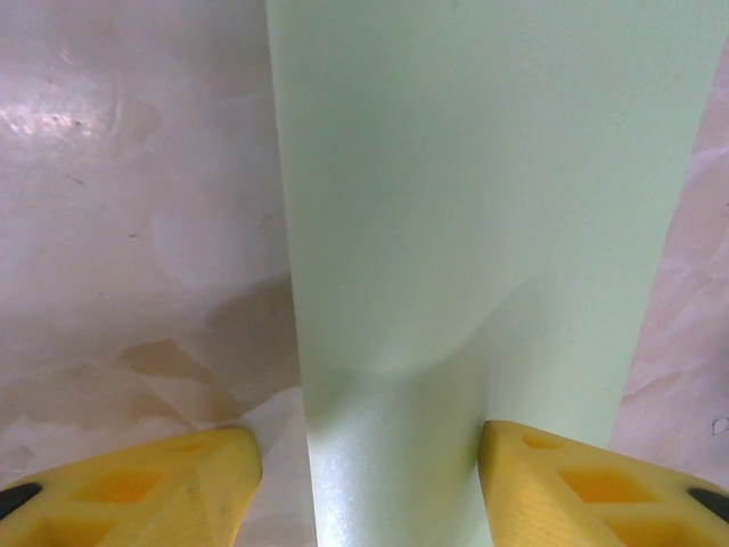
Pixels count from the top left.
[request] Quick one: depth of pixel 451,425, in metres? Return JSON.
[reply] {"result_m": 0.093}
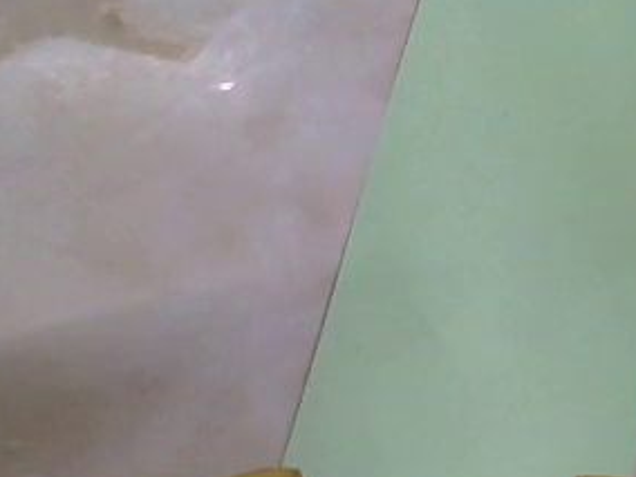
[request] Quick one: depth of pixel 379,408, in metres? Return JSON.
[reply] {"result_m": 0.141}
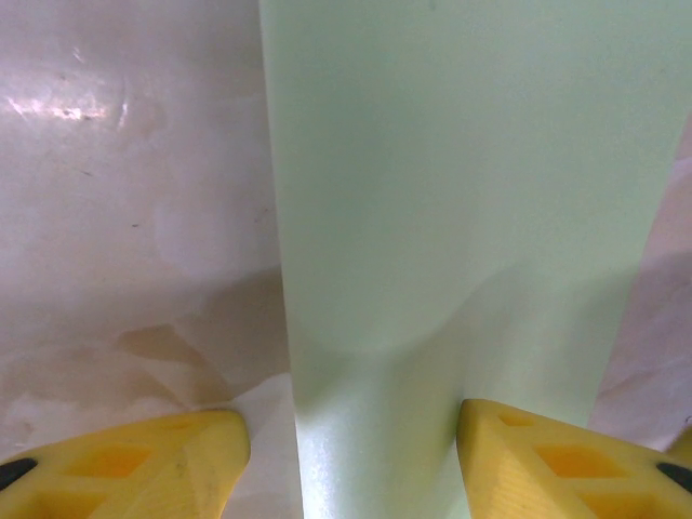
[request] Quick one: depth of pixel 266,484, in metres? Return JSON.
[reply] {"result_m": 0.098}
